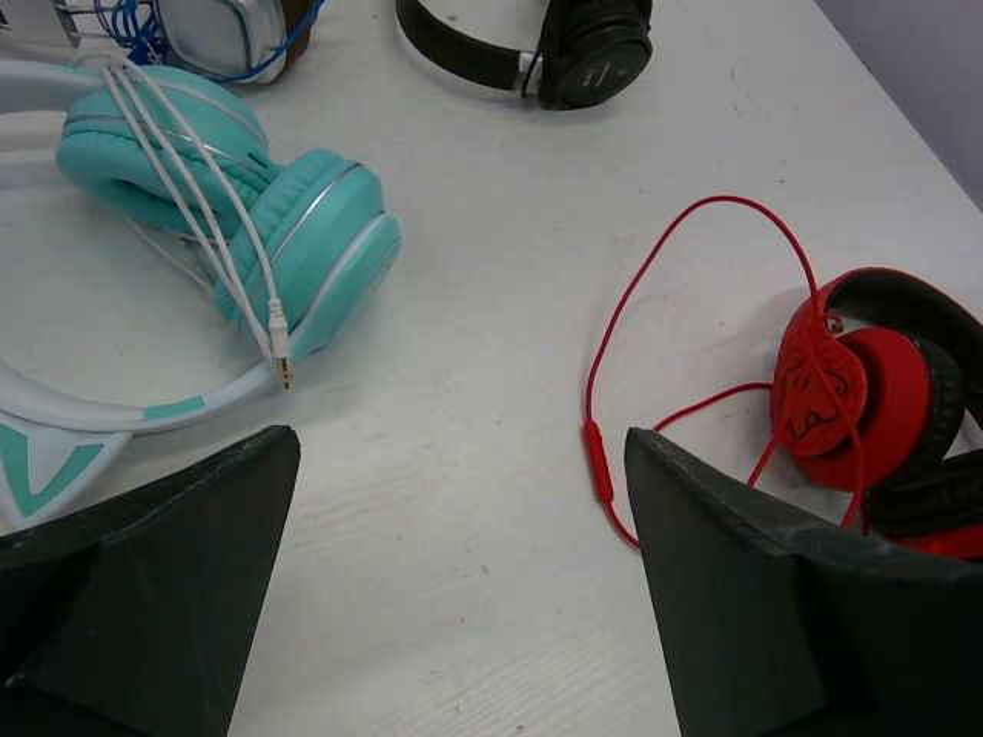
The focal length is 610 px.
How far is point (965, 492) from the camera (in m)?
0.283
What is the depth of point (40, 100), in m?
0.255
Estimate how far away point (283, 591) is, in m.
0.250
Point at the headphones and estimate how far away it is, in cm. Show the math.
Pixel: (595, 46)
Edge pixels: (424, 55), (650, 55)
Size in pixels = 650 - 424 = 226 px
True size ≈ 14.4 cm
Distance from the camera = focal length · true size / size in pixels = 610 · 14.4 / 226 = 38.9 cm
